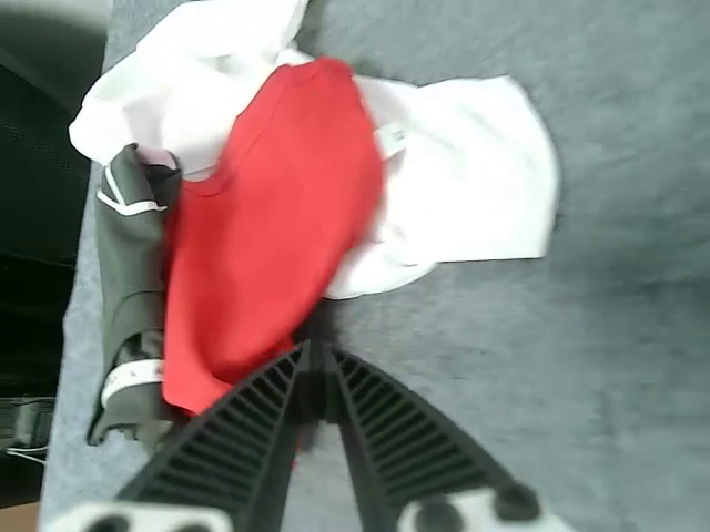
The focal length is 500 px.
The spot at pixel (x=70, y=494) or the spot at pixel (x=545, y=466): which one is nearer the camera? spot at pixel (x=545, y=466)
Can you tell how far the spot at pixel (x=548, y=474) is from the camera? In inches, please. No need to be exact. 8
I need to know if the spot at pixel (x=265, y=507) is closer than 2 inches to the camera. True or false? false
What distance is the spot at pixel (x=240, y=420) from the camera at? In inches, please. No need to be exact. 4
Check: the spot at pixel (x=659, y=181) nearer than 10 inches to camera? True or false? true
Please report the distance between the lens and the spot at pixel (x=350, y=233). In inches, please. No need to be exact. 9
